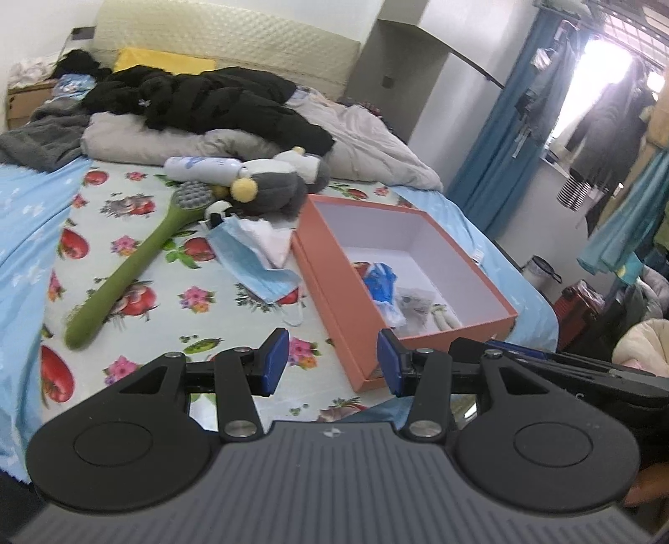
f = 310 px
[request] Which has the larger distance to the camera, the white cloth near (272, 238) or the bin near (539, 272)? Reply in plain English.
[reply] The bin lies farther out.
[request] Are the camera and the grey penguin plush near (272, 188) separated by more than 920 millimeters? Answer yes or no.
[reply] no
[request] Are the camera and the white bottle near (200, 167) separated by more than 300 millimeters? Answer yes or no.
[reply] yes
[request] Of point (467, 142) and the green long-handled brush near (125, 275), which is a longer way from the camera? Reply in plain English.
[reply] That would be point (467, 142).
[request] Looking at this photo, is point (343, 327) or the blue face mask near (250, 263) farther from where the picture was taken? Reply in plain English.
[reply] The blue face mask near (250, 263) is more distant.
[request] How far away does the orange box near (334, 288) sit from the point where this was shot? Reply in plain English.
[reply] That's 482 millimeters.
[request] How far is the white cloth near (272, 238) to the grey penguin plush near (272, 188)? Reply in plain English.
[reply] It comes to 113 millimeters.
